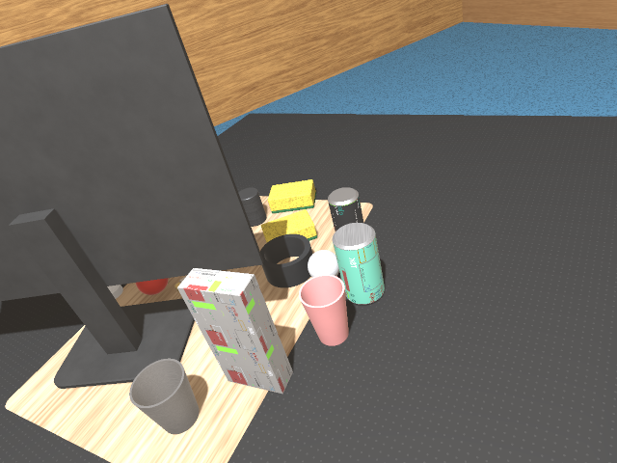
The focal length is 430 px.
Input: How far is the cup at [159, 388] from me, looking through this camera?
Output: Around 60.1cm.
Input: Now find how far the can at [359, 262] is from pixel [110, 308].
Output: Around 38.7cm.
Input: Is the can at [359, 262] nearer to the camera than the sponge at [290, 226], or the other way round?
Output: The can.
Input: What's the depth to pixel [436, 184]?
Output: Around 93.3cm.
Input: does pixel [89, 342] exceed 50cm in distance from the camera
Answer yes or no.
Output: Yes.
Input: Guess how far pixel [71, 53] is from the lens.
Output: Around 46.2cm.
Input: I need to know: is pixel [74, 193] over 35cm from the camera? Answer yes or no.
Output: Yes.
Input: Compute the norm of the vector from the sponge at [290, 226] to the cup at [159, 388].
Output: Around 38.9cm.
